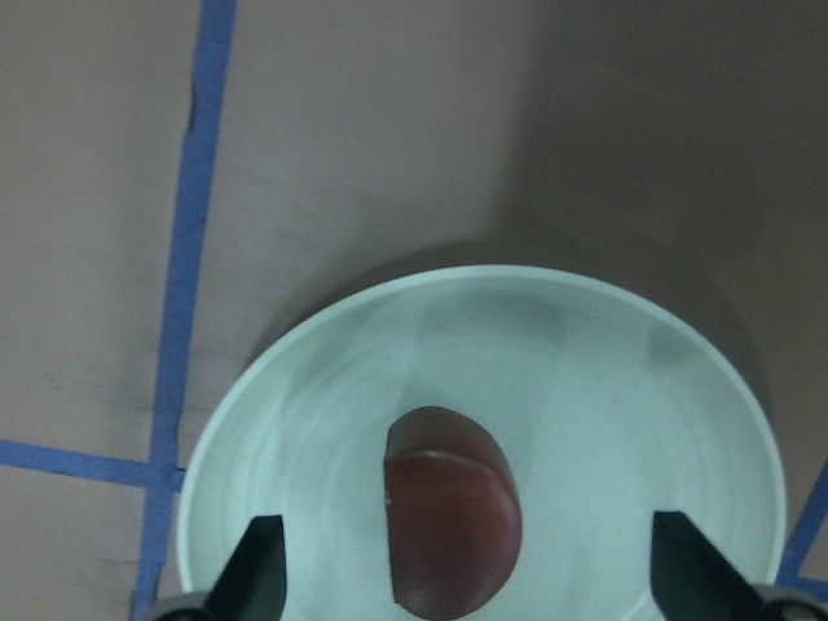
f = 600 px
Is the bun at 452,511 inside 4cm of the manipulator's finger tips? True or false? true
